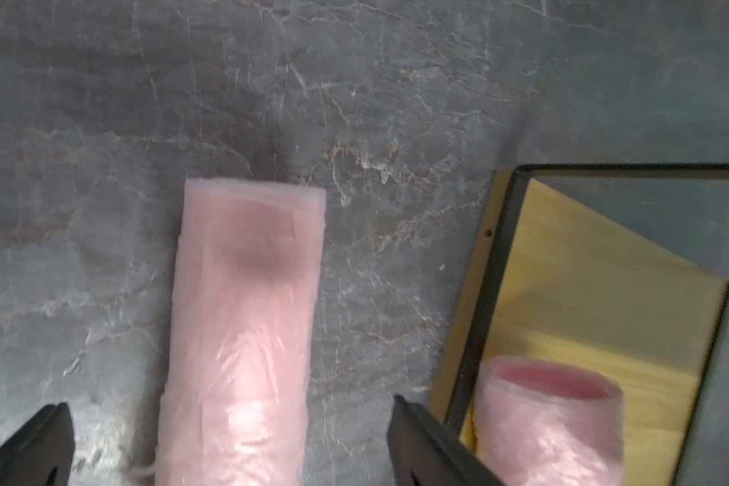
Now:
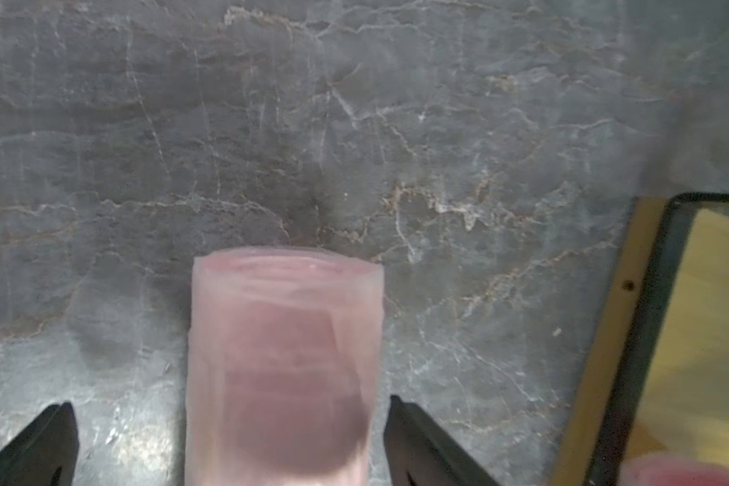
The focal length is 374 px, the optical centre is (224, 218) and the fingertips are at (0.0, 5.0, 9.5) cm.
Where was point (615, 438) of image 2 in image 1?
[476, 345]
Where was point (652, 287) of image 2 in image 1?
[502, 233]
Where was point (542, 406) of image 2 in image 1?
[431, 324]
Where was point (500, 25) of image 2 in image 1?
[409, 32]
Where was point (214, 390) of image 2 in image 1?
[203, 268]
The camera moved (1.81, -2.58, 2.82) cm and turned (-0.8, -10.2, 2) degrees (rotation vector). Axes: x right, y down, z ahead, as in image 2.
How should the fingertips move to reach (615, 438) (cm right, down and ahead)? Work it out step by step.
In image 1: (476, 345)
Lens distortion: small
Corrected for the turn = (476, 345) rotated by (0.8, 10.2, -2) degrees = (591, 347)
Shift in y = 347 − 438 = -91 px
Pixels from centre = 347 − 218 = 129 px
Depth = (focal length × move down − pixels from centre × move ahead) ÷ shift = (374 × (-2.58) − 129 × 2.82) ÷ (-91) = (-964.92 − 363.78) ÷ (-91) = -1328.7 ÷ (-91) = 14.6 cm
Right of the camera ≈ 15.3 cm
Down from the camera ≈ 8.1 cm
From the fingertips = (right, down, depth) − fingertips = (15.3, 8.1, 14.6) − (0.0, 5.0, 9.5) = (15.3, 3.1, 5.1) cm
Between the fingers? no
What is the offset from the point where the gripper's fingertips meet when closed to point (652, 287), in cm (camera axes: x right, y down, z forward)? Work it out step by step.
In image 1: (502, 233)
Lens distortion: small
Corrected for the turn = (502, 233) rotated by (0.8, 10.2, -2) degrees = (623, 217)
Shift in y = 217 − 287 = -70 px
Pixels from centre = 217 − 218 = -1 px
Depth = (focal length × move down − pixels from centre × move ahead) ÷ shift = (374 × (-2.58) − (-1) × 2.82) ÷ (-70) = (-964.92 − (-2.82)) ÷ (-70) = -962.1 ÷ (-70) = 13.7 cm
Right of the camera = (x − centre x) × depth ÷ focal length = (652 − 224) × 13.7 ÷ 374 = 15.7 cm
Down from the camera = (y − centre y) × depth ÷ focal length = (287 − 218) × 13.7 ÷ 374 = 2.5 cm
From the fingertips = (right, down, depth) − fingertips = (15.7, 2.5, 13.7) − (0.0, 5.0, 9.5) = (15.7, -2.5, 4.2) cm
Between the fingers? no
